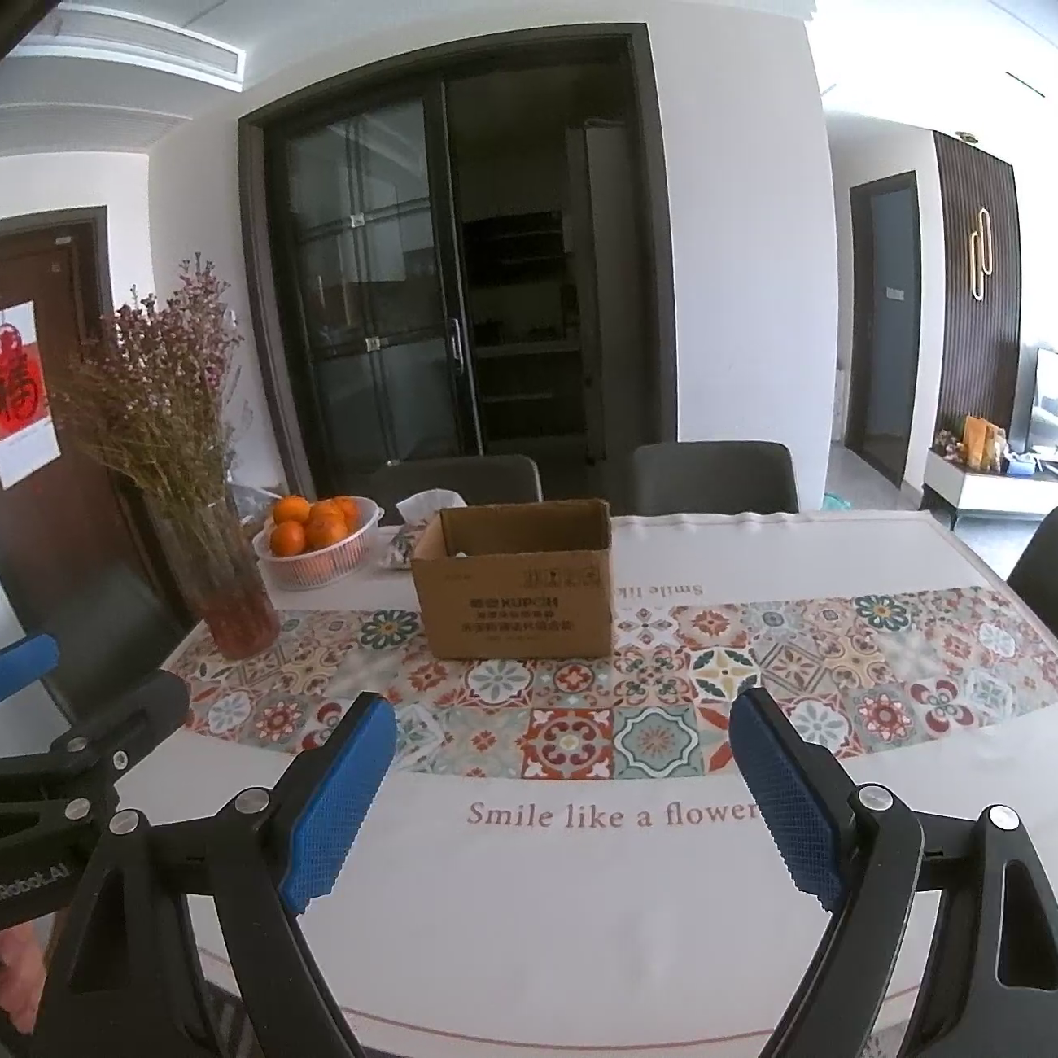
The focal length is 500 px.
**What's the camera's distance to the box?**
It's about 569 millimeters away.

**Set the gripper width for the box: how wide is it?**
Close to 230 millimeters.

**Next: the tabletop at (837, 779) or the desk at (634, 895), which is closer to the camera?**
Going with the tabletop.

